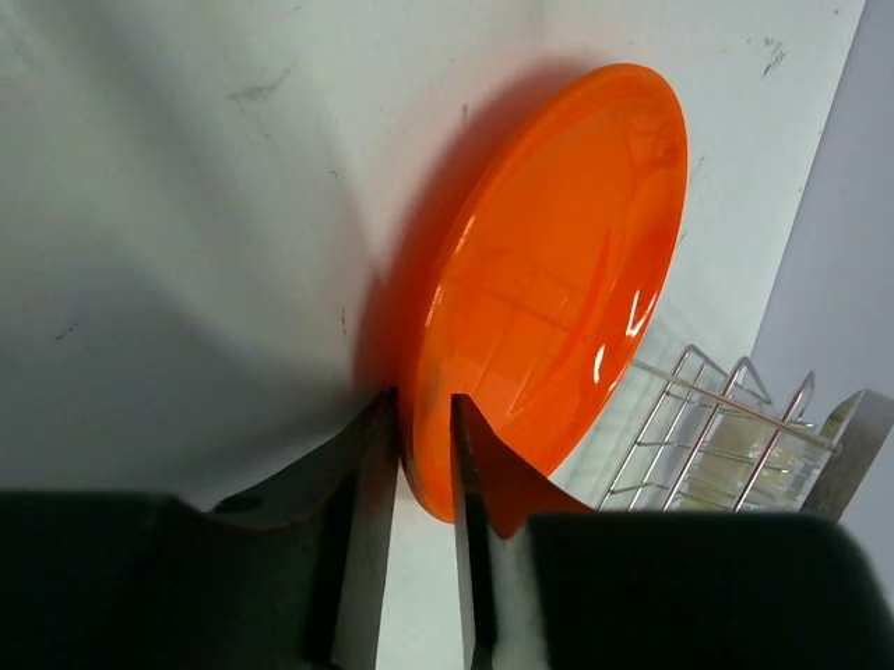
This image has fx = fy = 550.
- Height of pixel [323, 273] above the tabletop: 0.0 inches
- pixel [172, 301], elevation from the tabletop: 0.0 inches
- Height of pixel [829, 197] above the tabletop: 0.8 inches
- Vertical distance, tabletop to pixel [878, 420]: 4.2 inches
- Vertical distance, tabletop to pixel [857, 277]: 2.6 inches
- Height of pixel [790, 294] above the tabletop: 0.7 inches
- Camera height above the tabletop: 3.4 inches
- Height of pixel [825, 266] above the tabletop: 1.5 inches
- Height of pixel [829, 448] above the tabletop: 3.9 inches
